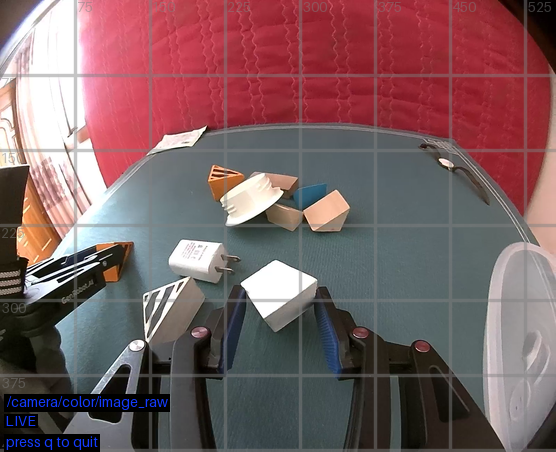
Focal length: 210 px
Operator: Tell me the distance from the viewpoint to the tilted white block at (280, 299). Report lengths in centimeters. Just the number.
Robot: 10.7
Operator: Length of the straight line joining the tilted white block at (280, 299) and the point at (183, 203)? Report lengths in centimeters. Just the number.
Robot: 21.2
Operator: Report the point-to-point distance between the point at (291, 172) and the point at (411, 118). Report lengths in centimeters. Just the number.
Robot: 34.9
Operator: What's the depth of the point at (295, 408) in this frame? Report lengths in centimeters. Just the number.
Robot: 9.9
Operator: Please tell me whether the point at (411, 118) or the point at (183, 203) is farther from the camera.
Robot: point at (411, 118)
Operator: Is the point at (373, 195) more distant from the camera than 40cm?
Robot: no
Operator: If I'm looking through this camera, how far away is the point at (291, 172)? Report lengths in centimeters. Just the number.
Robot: 28.1
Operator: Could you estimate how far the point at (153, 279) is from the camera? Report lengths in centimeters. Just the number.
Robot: 17.8
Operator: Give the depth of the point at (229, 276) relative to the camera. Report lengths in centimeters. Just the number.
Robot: 17.4
